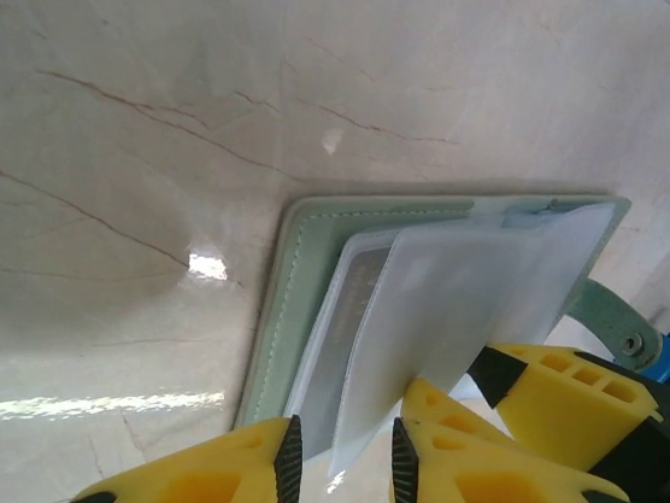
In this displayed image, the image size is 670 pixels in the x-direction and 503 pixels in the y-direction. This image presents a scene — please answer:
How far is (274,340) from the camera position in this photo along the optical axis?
0.397 feet

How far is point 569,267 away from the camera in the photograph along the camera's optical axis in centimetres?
19.6

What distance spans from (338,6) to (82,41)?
41mm

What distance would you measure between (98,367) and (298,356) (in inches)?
2.01

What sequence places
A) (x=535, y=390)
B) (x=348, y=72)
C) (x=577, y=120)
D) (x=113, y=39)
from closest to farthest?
(x=113, y=39) → (x=348, y=72) → (x=577, y=120) → (x=535, y=390)

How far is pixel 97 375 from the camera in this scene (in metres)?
0.097

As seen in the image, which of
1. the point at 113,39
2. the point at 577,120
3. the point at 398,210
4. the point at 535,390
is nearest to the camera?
the point at 113,39

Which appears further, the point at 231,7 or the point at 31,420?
the point at 31,420

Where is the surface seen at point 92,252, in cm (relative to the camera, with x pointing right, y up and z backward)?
(-4.2, 0.0, -8.3)

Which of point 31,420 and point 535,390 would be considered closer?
point 31,420

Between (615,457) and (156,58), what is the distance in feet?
0.571

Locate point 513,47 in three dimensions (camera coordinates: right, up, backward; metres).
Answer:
(0.043, 0.048, -0.112)

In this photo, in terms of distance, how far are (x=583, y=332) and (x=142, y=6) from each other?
28.4cm

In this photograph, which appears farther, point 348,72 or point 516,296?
point 516,296

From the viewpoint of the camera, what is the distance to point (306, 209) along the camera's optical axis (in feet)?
0.341

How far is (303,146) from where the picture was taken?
9.5 centimetres

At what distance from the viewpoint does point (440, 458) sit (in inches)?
2.75

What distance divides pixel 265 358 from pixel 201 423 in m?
0.025

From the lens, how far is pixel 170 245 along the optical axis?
91 millimetres

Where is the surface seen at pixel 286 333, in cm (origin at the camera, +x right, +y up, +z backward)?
(-1.3, -2.1, -12.2)

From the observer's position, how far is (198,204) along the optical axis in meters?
0.089

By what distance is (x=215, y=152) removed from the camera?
0.085 m

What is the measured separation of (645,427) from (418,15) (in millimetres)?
139
